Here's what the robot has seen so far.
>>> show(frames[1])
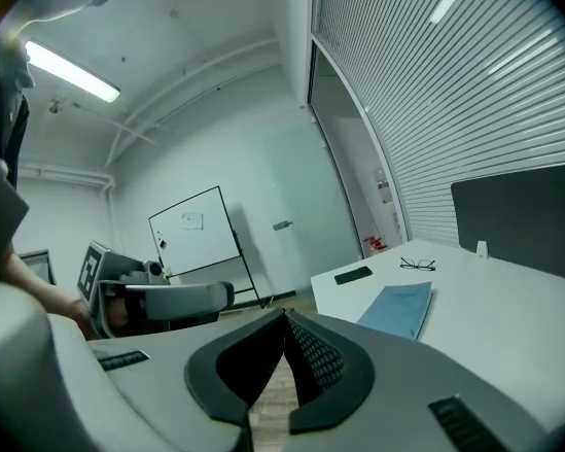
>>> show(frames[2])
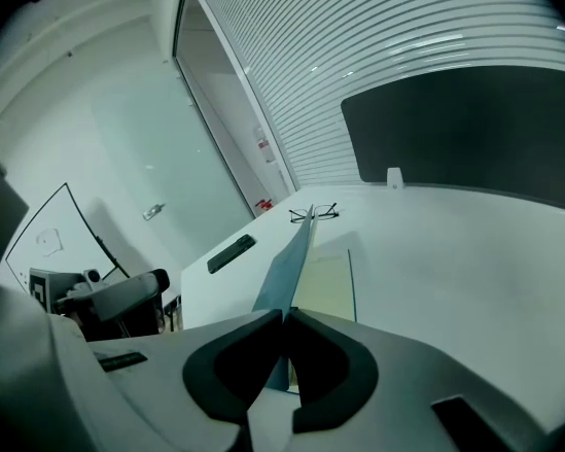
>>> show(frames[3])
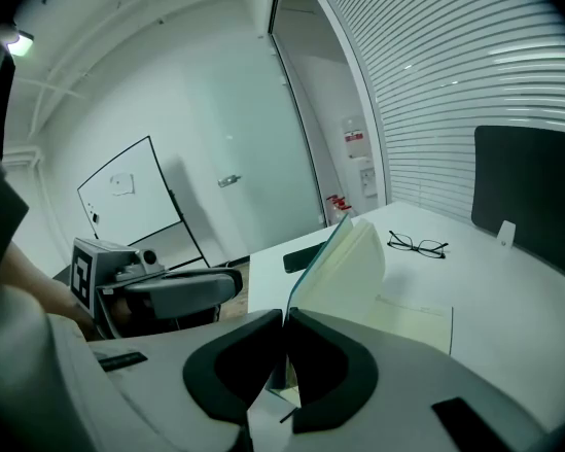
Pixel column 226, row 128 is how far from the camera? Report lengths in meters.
1.21

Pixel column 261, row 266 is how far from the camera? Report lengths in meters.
0.42

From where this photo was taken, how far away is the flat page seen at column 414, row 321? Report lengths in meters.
0.16

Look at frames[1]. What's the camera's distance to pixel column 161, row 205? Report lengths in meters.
2.11

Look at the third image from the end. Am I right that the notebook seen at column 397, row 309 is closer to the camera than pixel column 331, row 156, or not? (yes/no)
yes

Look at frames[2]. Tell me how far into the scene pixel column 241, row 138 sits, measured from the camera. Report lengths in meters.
1.68

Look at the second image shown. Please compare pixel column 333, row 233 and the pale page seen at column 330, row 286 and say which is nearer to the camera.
pale page seen at column 330, row 286

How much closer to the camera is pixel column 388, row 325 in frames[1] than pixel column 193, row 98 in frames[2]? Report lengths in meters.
0.83

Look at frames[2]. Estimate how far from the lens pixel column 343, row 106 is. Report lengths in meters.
0.32

